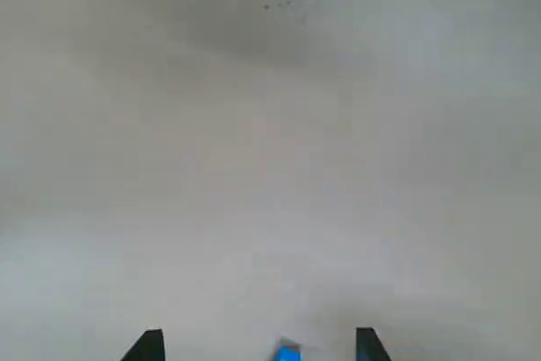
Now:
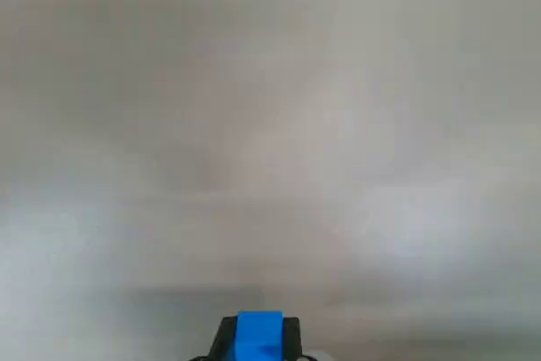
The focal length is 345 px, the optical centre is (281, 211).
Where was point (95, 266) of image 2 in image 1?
[151, 295]
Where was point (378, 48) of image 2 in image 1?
[397, 201]
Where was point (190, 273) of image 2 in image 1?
[221, 319]
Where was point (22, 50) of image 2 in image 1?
[171, 141]
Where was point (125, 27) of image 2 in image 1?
[242, 146]
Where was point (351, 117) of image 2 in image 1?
[369, 239]
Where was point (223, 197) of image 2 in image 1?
[266, 269]
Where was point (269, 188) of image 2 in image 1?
[300, 271]
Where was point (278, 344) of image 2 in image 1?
moved
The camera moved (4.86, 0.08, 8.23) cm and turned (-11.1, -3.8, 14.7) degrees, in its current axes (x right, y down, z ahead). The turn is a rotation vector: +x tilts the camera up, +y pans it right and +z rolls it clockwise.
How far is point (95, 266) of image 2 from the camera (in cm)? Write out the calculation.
Same point in image 1: (151, 295)
Lens distortion: small
With the camera's turn undone = (151, 295) rotated by (11.1, 3.8, -14.7) degrees = (196, 252)
Shift in x = 196 - 95 = 101 px
Pixels from centre = 196 - 281 = -85 px
Depth = (focal length * move right - pixels from centre * move ahead) / shift = (345 * 4.86 - (-85) * 8.23) / 101 = (1676.7 - (-699.55)) / 101 = 2376.25 / 101 = 23.5 cm
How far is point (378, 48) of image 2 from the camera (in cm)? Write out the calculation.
Same point in image 1: (397, 201)
Lens distortion: small
With the camera's turn undone = (397, 201) rotated by (11.1, 3.8, -14.7) degrees = (412, 98)
Shift in y = 98 - 48 = 50 px
Pixels from centre = 98 - 211 = -113 px
Depth = (focal length * move down - pixels from centre * move ahead) / shift = (345 * 0.08 - (-113) * 8.23) / 50 = (27.6 - (-929.99)) / 50 = 957.59 / 50 = 19.2 cm
